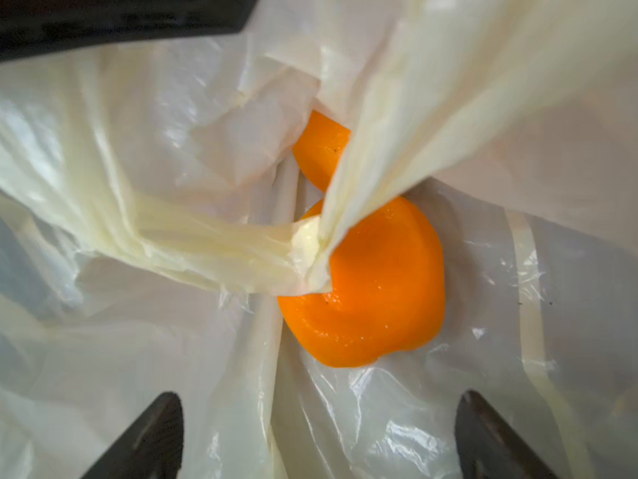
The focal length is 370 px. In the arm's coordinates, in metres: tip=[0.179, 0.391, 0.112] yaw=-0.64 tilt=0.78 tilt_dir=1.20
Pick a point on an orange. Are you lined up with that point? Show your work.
Orange: pixel (381, 313)
Spot straight below the gripper: (350, 373)
Offset right in the image ≈ 0.014 m
Offset up in the image ≈ 0.022 m
Image right, in the arm's axes = (cos(yaw), sin(yaw)) = (cos(-0.64), sin(-0.64)) = (0.802, -0.597)
Image up, in the arm's axes = (-sin(yaw), cos(yaw)) = (0.597, 0.802)
Move = offset right * image right + offset up * image up = 0.014 * (0.802, -0.597) + 0.022 * (0.597, 0.802) = (0.024, 0.009) m
Goal = tip + move = (0.179, 0.391) + (0.024, 0.009) = (0.203, 0.400) m
Length of the move = sqrt(0.024^2 + 0.009^2) = 0.026 m
Lined up (within 0.02 m)? 0.026 >= 0.02, so no
